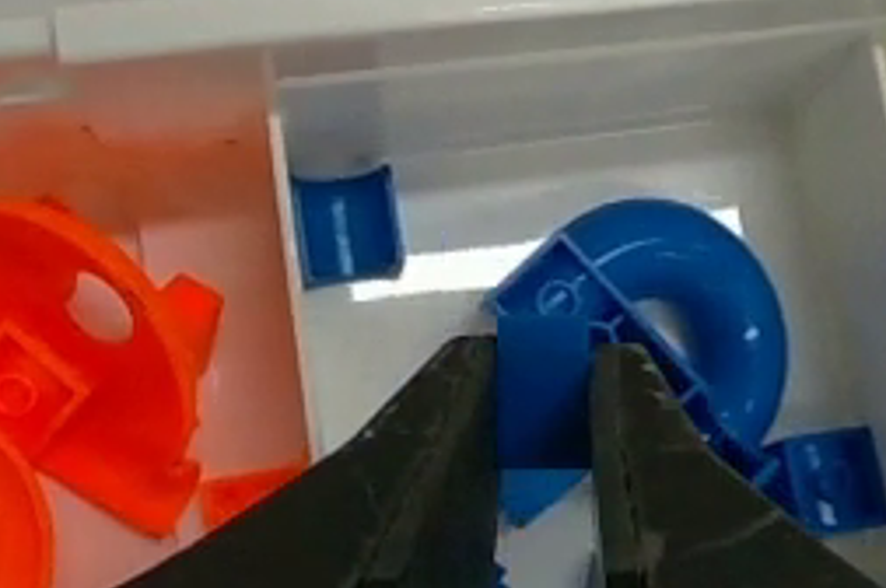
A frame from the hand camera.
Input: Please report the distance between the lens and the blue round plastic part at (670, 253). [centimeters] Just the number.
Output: 21
